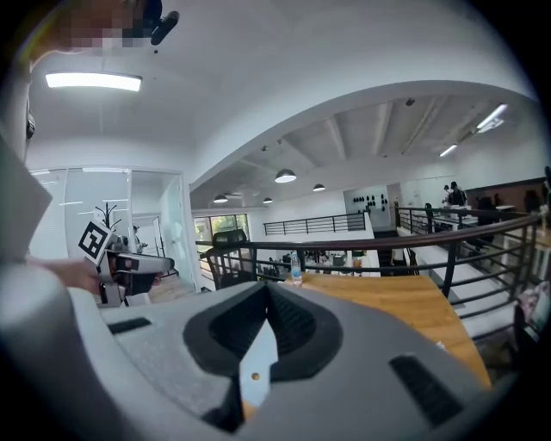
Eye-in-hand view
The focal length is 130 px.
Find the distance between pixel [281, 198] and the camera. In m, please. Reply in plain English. In camera coordinates, pixel [281, 198] has a depth of 7.411 m.
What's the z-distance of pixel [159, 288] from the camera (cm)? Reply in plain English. The distance between the lens and pixel [159, 288] is 234.7 cm.
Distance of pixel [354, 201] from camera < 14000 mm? yes
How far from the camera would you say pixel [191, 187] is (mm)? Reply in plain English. Along the camera's viewing axis, pixel [191, 187] is 2439 mm out.
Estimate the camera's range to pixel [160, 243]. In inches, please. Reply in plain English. The depth of pixel [160, 243] is 112.4 in.
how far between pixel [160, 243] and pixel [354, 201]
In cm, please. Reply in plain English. The real-world distance between pixel [160, 243] and pixel [354, 201] is approximately 827.5 cm.
